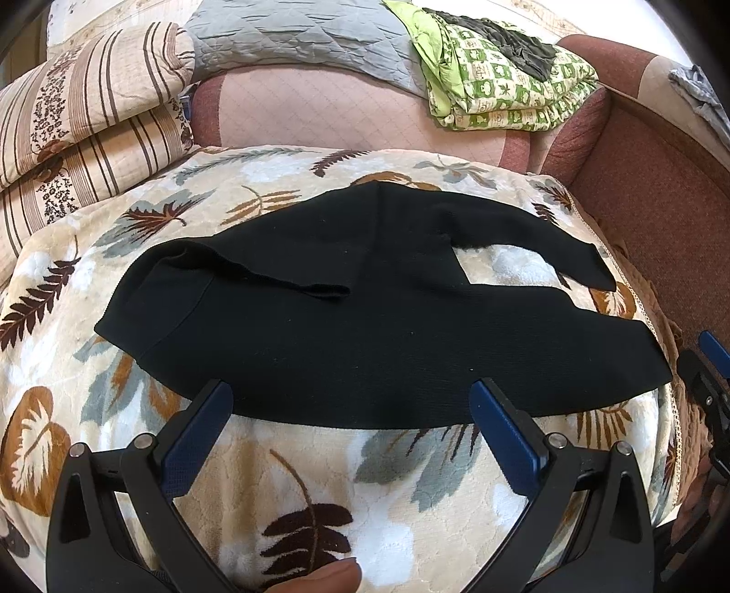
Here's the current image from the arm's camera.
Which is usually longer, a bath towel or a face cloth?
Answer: A bath towel
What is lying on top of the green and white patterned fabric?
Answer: A dark grey cloth
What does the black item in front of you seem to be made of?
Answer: Soft fabric
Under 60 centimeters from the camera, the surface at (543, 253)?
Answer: yes
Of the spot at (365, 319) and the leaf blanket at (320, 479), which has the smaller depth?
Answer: the leaf blanket
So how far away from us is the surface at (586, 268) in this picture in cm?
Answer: approx. 28.4 centimeters
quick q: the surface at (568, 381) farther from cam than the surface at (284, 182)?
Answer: no
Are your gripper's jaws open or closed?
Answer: They are open, with a wide gap between them.
